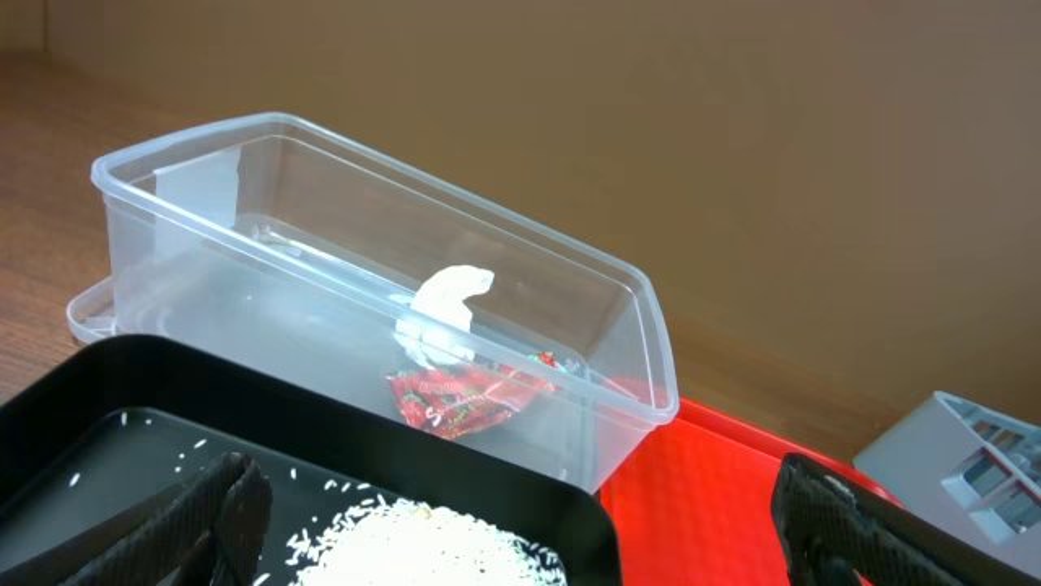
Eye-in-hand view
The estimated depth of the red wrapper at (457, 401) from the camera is 27.6 centimeters.
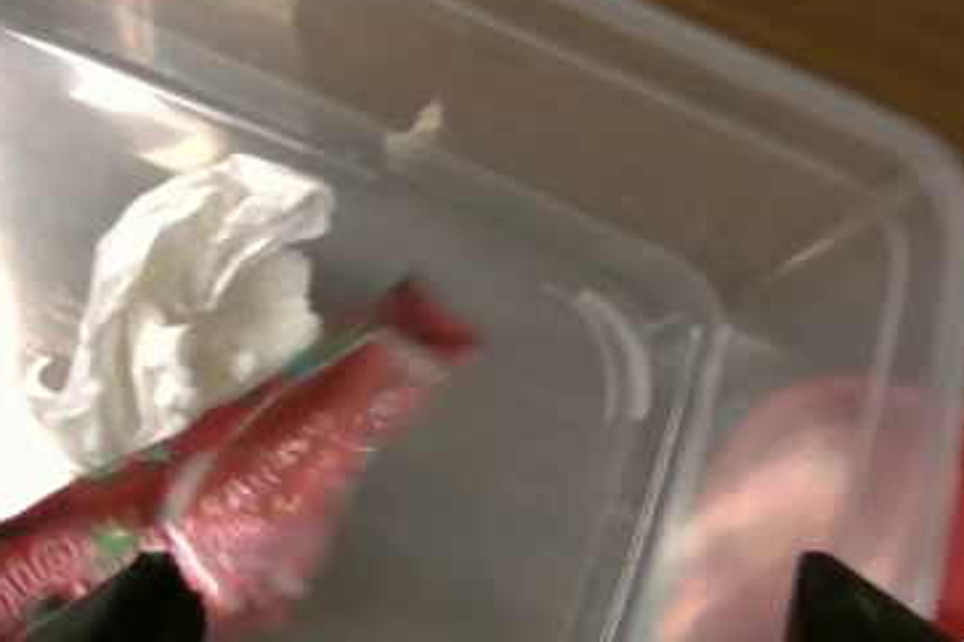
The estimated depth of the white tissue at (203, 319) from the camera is 19.2 centimeters.
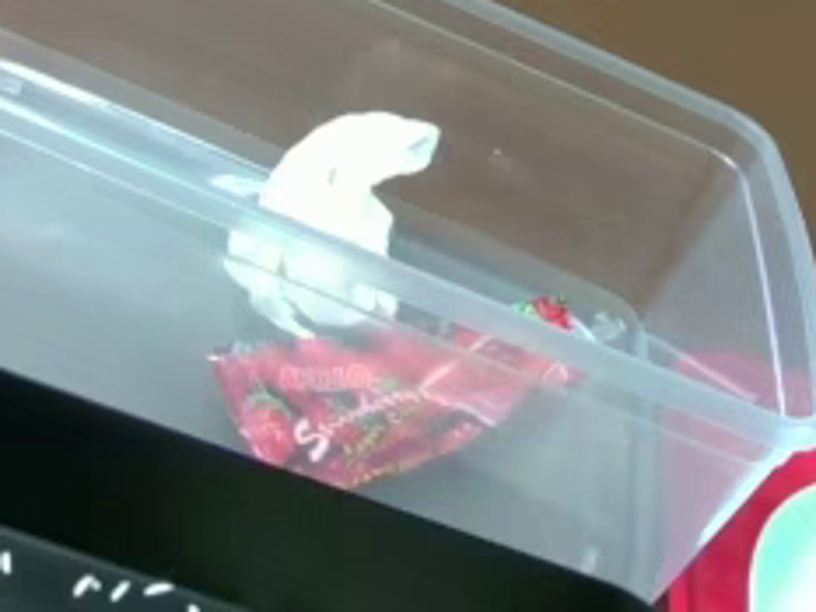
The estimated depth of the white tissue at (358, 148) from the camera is 37.8 centimeters.
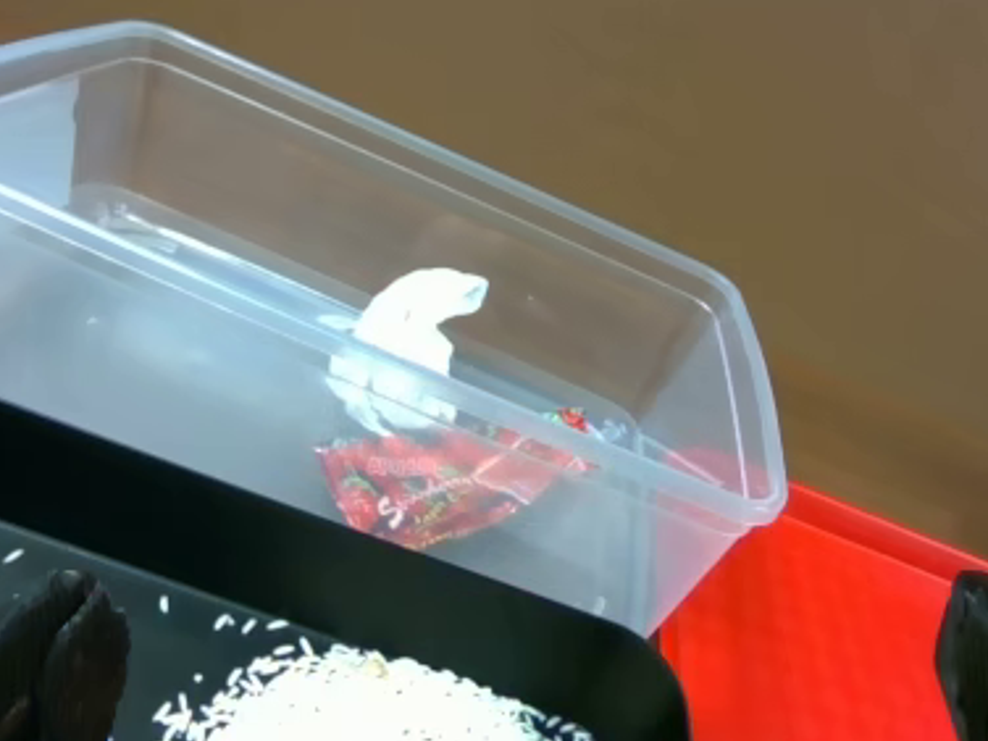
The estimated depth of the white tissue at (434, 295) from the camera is 38.0 centimeters.
